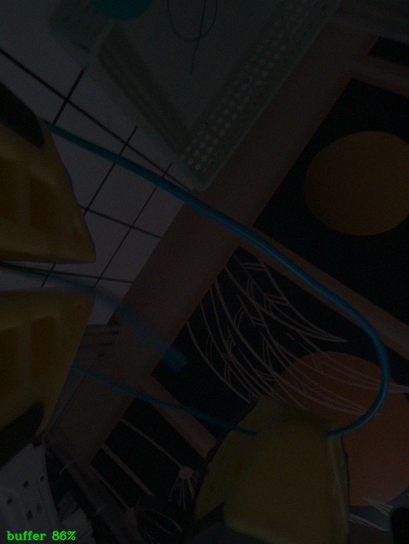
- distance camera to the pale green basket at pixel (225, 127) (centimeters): 48.3
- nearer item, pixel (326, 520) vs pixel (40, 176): pixel (40, 176)
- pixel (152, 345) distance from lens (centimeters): 67.2
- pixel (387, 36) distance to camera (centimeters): 55.7
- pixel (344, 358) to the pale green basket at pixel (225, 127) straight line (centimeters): 39.8
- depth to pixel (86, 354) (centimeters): 65.6
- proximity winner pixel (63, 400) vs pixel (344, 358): pixel (344, 358)
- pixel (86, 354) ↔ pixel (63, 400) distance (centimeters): 12.8
